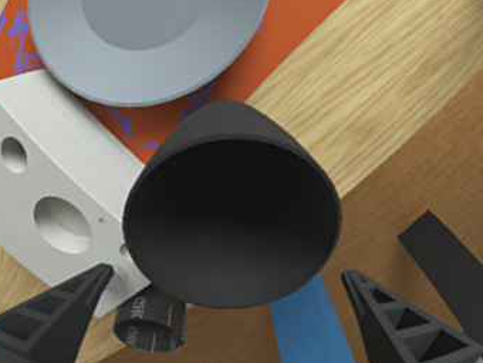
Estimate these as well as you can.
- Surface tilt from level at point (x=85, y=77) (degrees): 32 degrees
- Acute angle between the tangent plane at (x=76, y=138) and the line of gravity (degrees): 0 degrees
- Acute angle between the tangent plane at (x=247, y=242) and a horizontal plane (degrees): 85 degrees
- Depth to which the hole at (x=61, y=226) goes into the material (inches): 0.8 inches
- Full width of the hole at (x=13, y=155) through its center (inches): 1.0 inches
